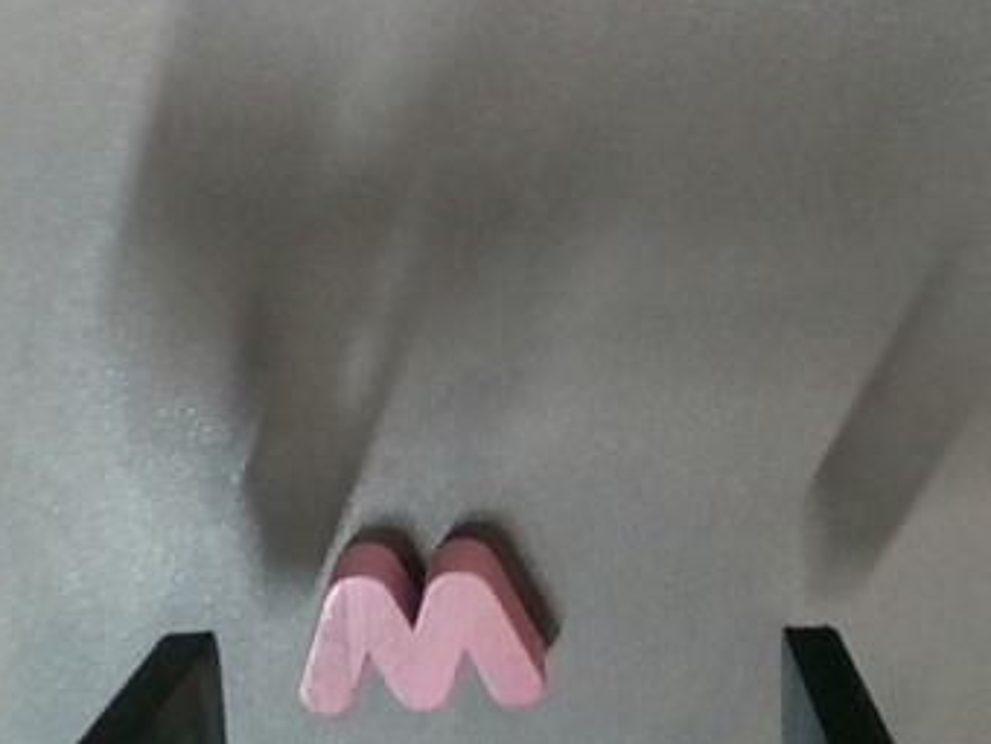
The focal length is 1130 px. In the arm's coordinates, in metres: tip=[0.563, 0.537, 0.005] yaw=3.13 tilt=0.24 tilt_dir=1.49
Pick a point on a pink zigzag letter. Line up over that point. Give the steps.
Pink zigzag letter: pixel (470, 611)
Spot straight below the gripper: (503, 660)
Offset right in the picture ~ -0.004 m
Offset up in the picture ~ 0.011 m
Picture right, in the arm's axes = (cos(yaw), sin(yaw)) = (cos(3.13), sin(3.13)) = (-1.000, 0.012)
Picture up, in the arm's axes = (-sin(yaw), cos(yaw)) = (-0.012, -1.000)
Move = offset right * picture right + offset up * picture up = -0.004 * (-1.000, 0.012) + 0.011 * (-0.012, -1.000) = (0.004, -0.011) m
Goal = tip + move = (0.563, 0.537) + (0.004, -0.011) = (0.567, 0.526) m
Distance to move = sqrt(0.004**2 + (-0.011)**2) = 0.012 m
Lined up before the move (within 0.02 m)? 0.012 < 0.02, so yes
